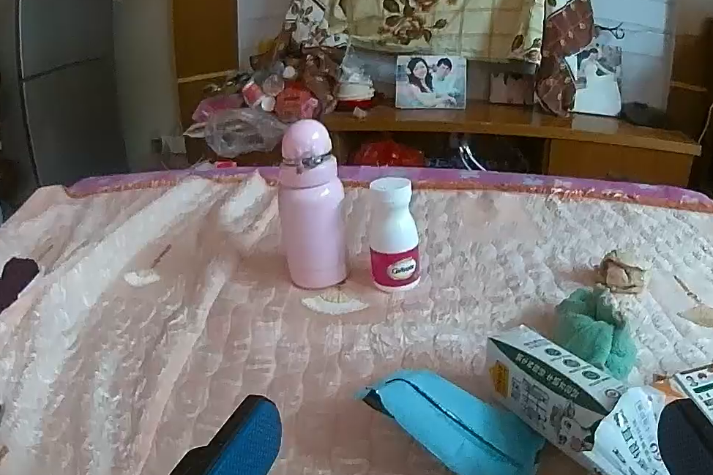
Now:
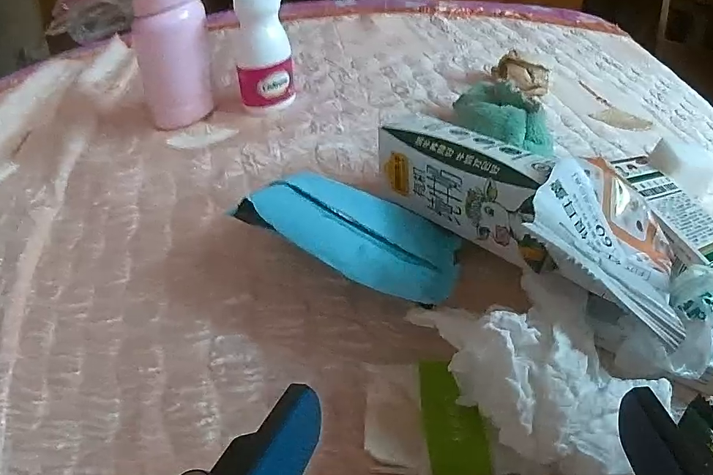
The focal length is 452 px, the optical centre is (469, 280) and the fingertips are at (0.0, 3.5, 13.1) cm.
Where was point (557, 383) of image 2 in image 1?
out of view
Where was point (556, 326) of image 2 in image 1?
out of view
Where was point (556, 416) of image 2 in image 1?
out of view
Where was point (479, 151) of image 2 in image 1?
[565, 374]
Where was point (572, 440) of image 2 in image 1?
out of view
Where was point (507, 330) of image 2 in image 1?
out of view
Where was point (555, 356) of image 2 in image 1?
out of view
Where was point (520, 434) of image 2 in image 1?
out of view
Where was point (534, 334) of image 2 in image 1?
out of view
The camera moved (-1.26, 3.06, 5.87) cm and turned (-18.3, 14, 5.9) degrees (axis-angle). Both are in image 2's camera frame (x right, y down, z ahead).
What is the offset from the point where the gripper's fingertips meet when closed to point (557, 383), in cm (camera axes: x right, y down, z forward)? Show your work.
Same point in image 1: out of view, so can't triangulate
Estimated depth ≈ 14.7 cm
Right of the camera = (x - centre x) * depth / focal length = (557 - 469) * 14.7 / 452 = 2.9 cm
Down from the camera = (y - centre y) * depth / focal length = (383 - 280) * 14.7 / 452 = 3.3 cm
Offset = (right, down, depth) - fingertips = (2.9, 3.3, 14.7) - (0.0, 3.5, 13.1) = (2.9, -0.2, 1.6) cm
Between the fingers? no
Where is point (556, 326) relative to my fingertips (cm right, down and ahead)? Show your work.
Same point in image 1: out of view, so can't triangulate
Estimated depth ≈ 16.4 cm
Right of the camera = (x - centre x) * depth / focal length = (556 - 469) * 16.4 / 452 = 3.2 cm
Down from the camera = (y - centre y) * depth / focal length = (326 - 280) * 16.4 / 452 = 1.7 cm
Offset = (right, down, depth) - fingertips = (3.2, 1.7, 16.4) - (0.0, 3.5, 13.1) = (3.2, -1.8, 3.3) cm
Between the fingers? no
